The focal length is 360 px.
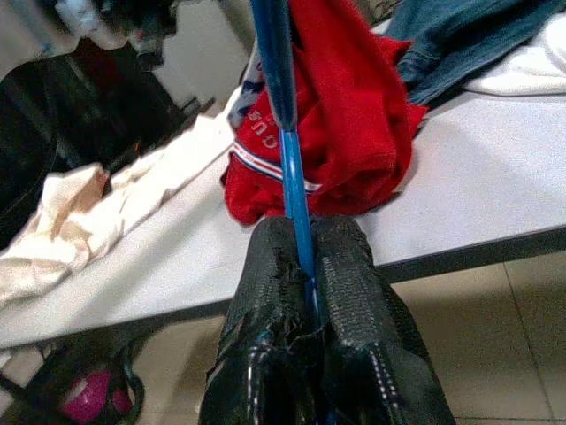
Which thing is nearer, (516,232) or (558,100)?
(516,232)

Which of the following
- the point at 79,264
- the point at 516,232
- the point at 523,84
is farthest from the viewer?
the point at 79,264

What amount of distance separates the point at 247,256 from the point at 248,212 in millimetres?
242

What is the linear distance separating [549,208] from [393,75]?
0.12 m

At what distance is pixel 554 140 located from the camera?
212 mm

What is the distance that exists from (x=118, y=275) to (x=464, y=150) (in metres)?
0.37

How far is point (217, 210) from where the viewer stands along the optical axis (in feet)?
1.29

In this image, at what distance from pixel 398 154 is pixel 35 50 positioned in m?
0.24

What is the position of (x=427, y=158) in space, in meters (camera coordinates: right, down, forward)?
(0.107, -0.036, 0.265)

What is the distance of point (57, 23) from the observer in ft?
0.71

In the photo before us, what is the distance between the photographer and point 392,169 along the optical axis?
23.0cm

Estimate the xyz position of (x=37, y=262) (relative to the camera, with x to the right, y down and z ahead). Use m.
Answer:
(-0.367, 0.083, 0.529)

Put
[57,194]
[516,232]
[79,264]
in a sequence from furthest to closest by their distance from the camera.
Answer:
[57,194] → [79,264] → [516,232]

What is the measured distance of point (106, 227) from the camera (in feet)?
1.78

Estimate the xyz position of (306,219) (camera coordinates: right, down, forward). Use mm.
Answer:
(5, 3, 80)

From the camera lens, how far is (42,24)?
0.21 m

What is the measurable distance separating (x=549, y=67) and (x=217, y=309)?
0.957 feet

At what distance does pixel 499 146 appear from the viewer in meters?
0.23

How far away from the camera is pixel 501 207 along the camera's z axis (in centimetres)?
19.4

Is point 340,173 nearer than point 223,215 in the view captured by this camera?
Yes

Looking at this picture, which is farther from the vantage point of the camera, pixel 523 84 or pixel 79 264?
pixel 79 264

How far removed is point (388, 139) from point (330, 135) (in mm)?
37

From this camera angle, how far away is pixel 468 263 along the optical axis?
0.19 m
